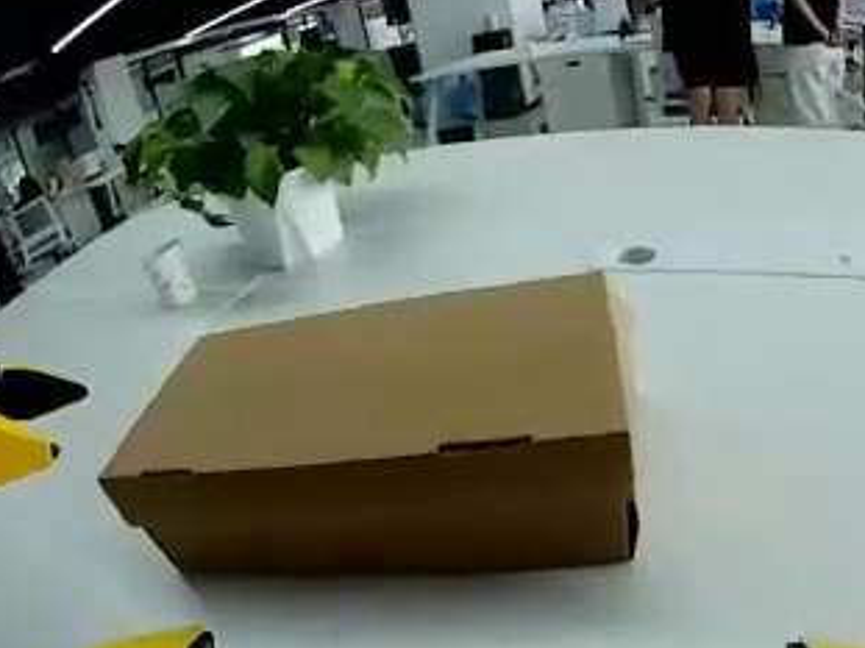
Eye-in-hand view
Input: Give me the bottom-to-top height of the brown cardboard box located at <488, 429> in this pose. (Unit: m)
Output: 0.093m
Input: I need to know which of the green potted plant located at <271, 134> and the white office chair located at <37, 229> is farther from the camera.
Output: the white office chair
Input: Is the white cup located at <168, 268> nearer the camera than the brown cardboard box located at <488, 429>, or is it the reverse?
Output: the brown cardboard box
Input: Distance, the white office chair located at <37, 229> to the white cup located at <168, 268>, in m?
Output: 5.087m
